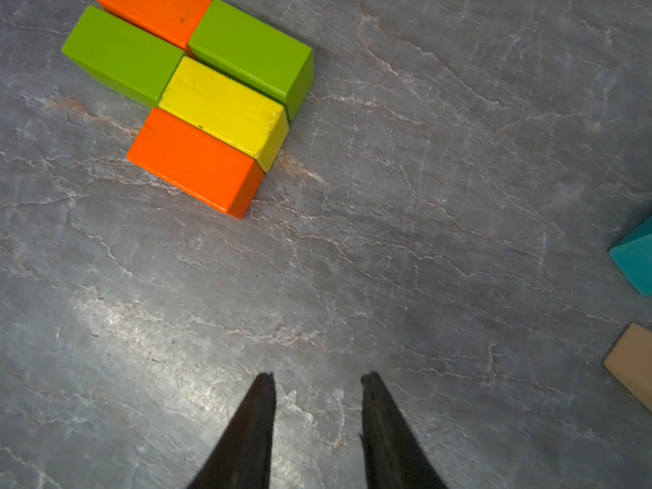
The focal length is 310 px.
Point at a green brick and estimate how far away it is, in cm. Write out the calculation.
Position in the image: (123, 55)
Opposite edges: (72, 29), (168, 80)
Span in the image = sqrt((168 - 72)**2 + (80 - 29)**2) = 109 px
Real span ~ 6.0 cm
Distance from the camera = focal length * real span / span in the image = 310 * 6.0 / 109 = 17.1 cm
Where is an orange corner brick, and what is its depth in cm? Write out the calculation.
Position in the image: (175, 151)
Opposite edges: (183, 190), (211, 136)
Span in the image = sqrt((211 - 183)**2 + (190 - 136)**2) = 61 px
Real span ~ 2.9 cm
Distance from the camera = focal length * real span / span in the image = 310 * 2.9 / 61 = 14.7 cm
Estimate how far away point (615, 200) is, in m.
0.184
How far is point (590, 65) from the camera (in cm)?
19.6
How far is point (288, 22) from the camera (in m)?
0.201
